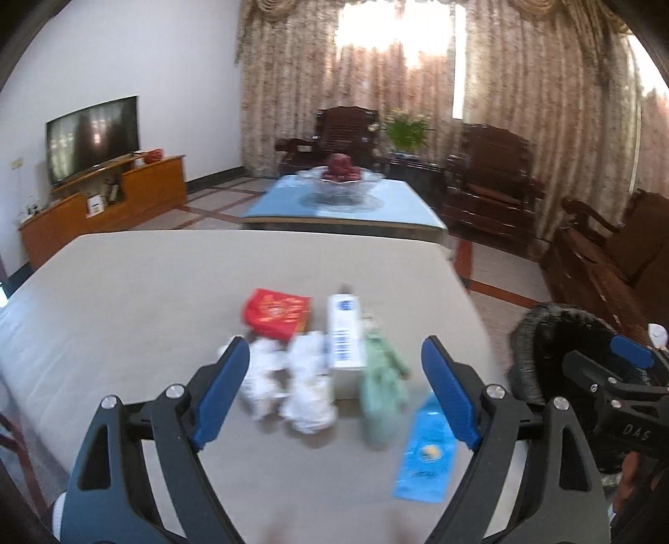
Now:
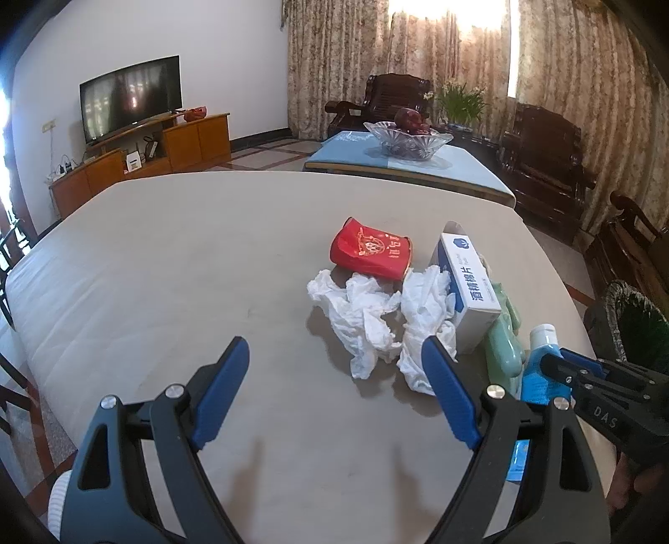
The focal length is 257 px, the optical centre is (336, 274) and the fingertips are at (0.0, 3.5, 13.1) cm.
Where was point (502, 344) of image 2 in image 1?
[365, 395]
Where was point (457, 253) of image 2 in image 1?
[338, 316]
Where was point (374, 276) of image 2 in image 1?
[273, 338]
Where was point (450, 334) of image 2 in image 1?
[326, 387]
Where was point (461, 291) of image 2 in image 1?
[332, 352]
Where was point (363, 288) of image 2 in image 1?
[262, 350]
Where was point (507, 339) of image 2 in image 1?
[371, 390]
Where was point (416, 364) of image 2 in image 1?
[294, 410]
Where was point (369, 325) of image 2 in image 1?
[256, 382]
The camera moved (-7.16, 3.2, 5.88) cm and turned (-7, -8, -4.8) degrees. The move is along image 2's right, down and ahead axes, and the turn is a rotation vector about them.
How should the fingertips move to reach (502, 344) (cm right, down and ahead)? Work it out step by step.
Same point in image 1: (365, 395)
Lens distortion: too large to triangulate
Depth ≈ 15.1 cm
Right of the camera ≈ 11.8 cm
Down from the camera ≈ 5.0 cm
Offset = (right, down, depth) − fingertips = (11.8, 5.0, 15.1) − (0.0, 3.5, 13.1) = (11.8, 1.5, 2.0) cm
Between the fingers? no
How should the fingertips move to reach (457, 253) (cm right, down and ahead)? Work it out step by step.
Same point in image 1: (338, 316)
Lens distortion: too large to triangulate
Depth ≈ 21.3 cm
Right of the camera ≈ 10.9 cm
Down from the camera ≈ -1.9 cm
Offset = (right, down, depth) − fingertips = (10.9, -1.9, 21.3) − (0.0, 3.5, 13.1) = (10.9, -5.4, 8.2) cm
Between the fingers? no
